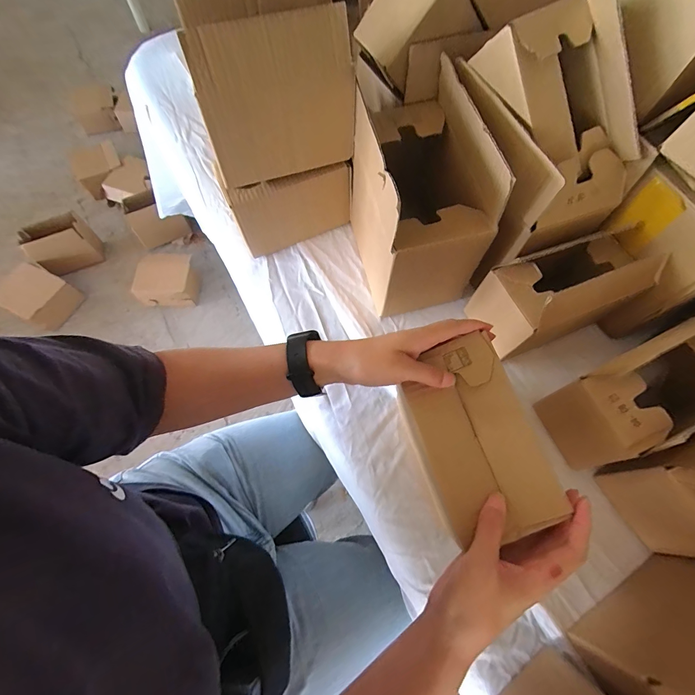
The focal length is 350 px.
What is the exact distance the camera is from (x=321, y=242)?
1.972 ft

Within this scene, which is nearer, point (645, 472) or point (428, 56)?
point (645, 472)

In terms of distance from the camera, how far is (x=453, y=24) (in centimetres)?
45.2

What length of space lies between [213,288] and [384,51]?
990 millimetres

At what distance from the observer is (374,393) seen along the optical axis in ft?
1.637

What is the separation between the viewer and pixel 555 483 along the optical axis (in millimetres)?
295

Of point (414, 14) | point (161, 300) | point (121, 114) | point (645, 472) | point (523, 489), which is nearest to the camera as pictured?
point (523, 489)

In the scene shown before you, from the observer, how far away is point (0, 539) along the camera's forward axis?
0.163m

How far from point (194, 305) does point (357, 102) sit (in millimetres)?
955

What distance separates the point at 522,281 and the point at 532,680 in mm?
428

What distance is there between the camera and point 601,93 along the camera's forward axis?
38.8 cm

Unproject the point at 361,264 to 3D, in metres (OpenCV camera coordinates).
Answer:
(0.023, -0.136, 0.577)

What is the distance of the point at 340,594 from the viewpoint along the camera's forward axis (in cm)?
49.4

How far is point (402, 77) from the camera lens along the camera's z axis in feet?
1.544

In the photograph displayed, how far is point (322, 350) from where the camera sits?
328 millimetres

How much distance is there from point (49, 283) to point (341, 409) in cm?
121.1

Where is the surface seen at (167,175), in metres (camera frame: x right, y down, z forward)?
(-0.536, -0.515, 1.049)

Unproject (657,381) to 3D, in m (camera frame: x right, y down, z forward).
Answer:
(0.404, 0.044, 0.458)

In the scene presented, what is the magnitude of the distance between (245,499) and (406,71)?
63.4 cm

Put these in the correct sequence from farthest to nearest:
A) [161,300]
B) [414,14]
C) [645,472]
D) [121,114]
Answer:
[121,114] → [161,300] → [414,14] → [645,472]

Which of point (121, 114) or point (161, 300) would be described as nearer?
point (161, 300)

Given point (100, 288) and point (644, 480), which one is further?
point (100, 288)

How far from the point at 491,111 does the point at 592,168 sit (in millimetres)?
134
